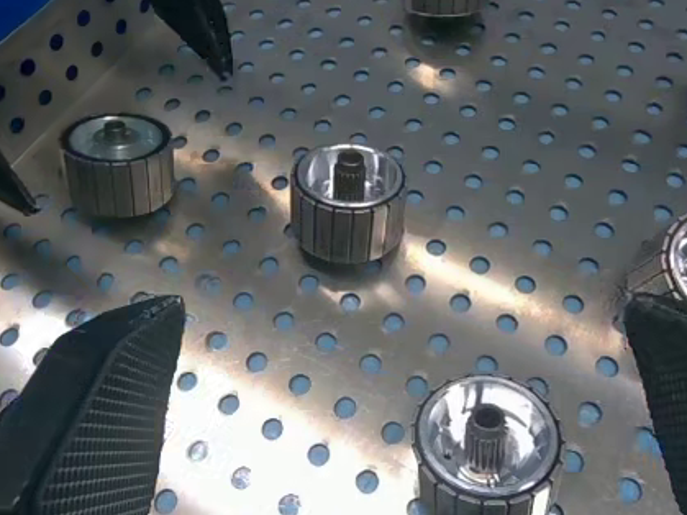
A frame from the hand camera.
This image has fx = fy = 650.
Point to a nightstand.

can't see any nightstand

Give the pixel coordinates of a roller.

(486, 461)

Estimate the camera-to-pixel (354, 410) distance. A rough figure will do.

20 cm

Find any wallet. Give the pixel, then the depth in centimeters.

not visible

